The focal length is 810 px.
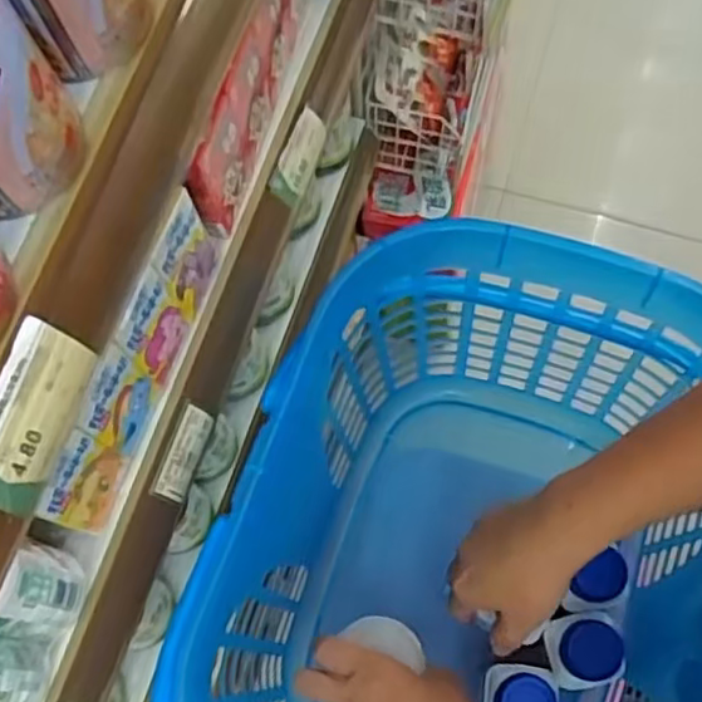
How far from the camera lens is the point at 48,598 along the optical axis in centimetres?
41.2

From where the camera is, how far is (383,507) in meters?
0.718

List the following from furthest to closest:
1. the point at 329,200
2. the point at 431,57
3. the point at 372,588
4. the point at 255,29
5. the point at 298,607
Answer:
the point at 431,57
the point at 329,200
the point at 372,588
the point at 298,607
the point at 255,29

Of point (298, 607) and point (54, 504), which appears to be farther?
point (298, 607)

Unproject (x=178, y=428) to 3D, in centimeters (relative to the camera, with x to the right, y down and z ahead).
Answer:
(-10.6, 5.2, 50.4)

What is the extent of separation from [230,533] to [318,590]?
0.679 ft

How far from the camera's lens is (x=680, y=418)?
0.406 meters

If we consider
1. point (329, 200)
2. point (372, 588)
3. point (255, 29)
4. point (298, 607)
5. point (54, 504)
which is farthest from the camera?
point (329, 200)

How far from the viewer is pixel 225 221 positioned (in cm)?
53.3

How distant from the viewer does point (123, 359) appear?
0.444 meters

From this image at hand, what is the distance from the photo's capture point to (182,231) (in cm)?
46.8

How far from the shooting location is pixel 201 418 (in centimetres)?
51.3

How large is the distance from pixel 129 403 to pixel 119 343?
1.79 inches

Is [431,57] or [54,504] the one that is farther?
[431,57]

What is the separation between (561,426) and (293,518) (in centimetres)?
26.1

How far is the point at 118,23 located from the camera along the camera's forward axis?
334 mm

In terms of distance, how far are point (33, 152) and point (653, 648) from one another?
0.496 meters

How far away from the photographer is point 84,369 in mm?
328

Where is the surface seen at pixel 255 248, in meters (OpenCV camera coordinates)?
(-0.065, -0.068, 0.576)

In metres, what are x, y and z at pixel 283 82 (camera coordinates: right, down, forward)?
(-0.045, -0.181, 0.575)

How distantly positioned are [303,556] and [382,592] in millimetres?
104

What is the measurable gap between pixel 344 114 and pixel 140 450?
38.9 centimetres
